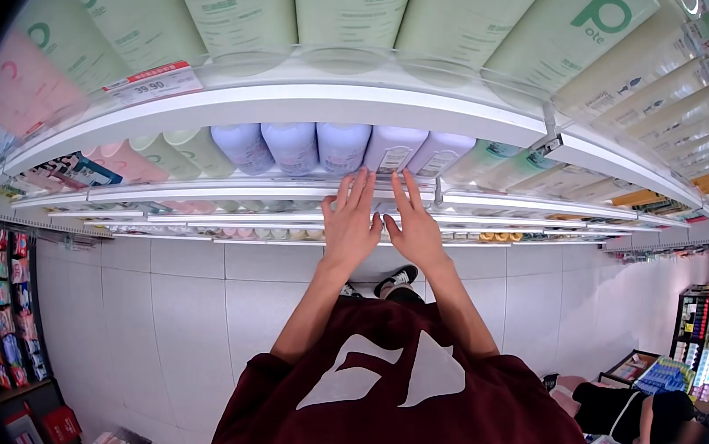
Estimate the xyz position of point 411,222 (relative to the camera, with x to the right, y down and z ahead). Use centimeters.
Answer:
(9.3, 0.1, 44.1)

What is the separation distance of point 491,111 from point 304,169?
0.334 metres

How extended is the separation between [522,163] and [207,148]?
0.511 m

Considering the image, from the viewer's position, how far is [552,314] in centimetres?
155.8

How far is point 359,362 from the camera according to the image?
0.308 meters

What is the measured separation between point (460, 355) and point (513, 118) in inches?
13.10

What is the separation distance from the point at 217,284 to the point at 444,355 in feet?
4.866

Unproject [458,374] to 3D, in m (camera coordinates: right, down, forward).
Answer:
(0.114, 0.169, 0.250)

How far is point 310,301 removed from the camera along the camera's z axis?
16.33 inches

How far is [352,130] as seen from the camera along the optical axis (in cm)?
34.5

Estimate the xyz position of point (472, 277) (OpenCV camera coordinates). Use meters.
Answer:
(0.790, 0.369, 1.669)

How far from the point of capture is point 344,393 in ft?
0.800

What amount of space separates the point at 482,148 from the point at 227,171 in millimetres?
463

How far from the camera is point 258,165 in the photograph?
445 mm

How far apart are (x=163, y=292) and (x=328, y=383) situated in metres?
1.621

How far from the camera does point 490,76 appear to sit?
193 millimetres

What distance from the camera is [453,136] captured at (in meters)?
0.344

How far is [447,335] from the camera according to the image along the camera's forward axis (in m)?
0.406
